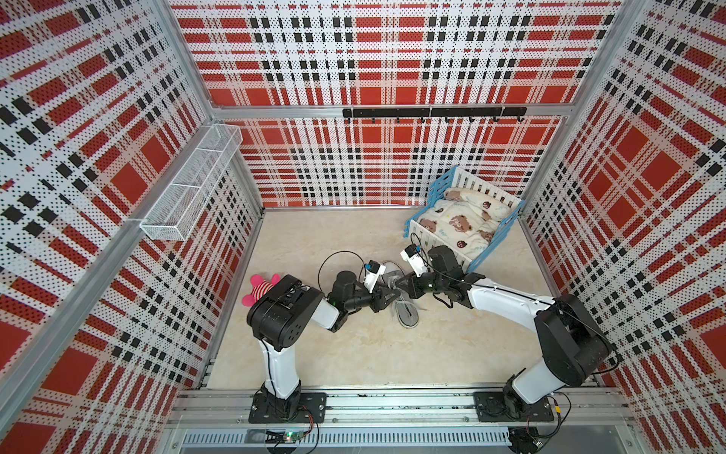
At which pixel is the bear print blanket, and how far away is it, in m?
(468, 221), 1.041 m
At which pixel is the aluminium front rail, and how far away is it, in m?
(185, 410), 0.769 m
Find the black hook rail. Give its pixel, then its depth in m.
(495, 112), 0.903 m
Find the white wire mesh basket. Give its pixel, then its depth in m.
(173, 218), 0.695 m
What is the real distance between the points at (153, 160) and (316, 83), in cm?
49.4
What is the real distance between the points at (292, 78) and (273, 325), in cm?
73.4
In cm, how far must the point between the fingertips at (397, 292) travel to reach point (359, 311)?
13.7
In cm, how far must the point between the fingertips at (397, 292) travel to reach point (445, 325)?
19.2
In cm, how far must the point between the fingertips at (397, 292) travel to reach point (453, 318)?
20.9
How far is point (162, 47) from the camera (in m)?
0.730
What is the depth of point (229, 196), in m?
1.057
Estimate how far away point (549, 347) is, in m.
0.466
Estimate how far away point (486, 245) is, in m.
0.985
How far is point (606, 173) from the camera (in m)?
0.816
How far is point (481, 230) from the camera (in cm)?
103.7
